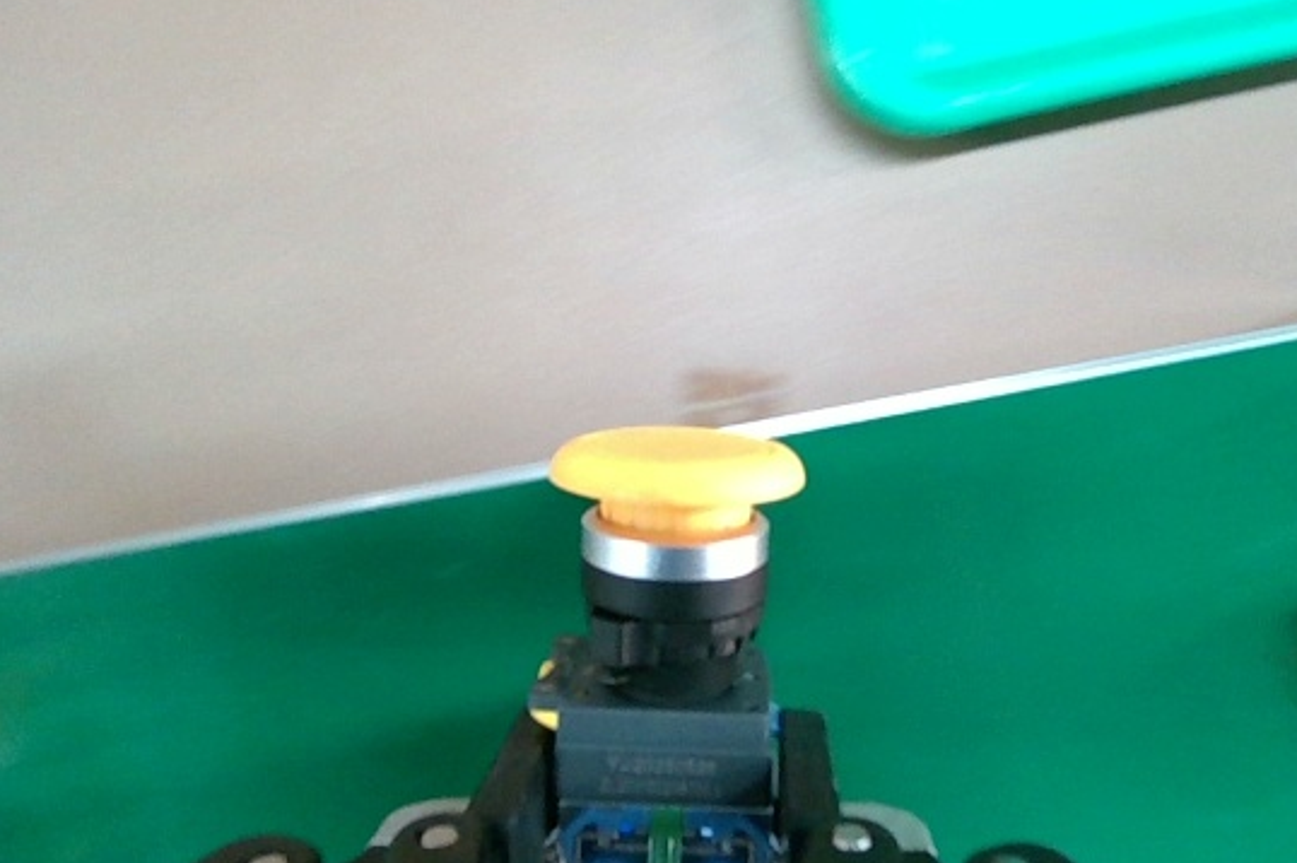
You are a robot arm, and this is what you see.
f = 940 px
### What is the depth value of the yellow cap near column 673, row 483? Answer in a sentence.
The camera is separated from the yellow cap near column 673, row 483 by 13.7cm.

